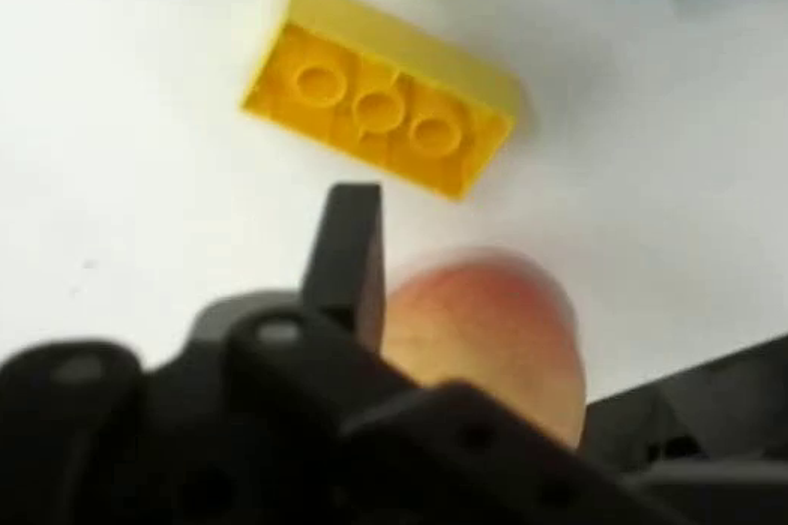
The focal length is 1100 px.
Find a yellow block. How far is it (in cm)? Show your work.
Pixel: (360, 83)
Edge pixels: (274, 43), (503, 142)
Size in pixels = √((503 − 274)² + (142 − 43)²) = 249 px
Actual size ≈ 6.5 cm
Depth = focal length × actual size ÷ size in pixels = 1100 × 6.5 ÷ 249 = 28.7 cm
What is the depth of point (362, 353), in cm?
11.2
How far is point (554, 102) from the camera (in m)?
0.307
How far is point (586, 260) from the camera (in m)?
0.342
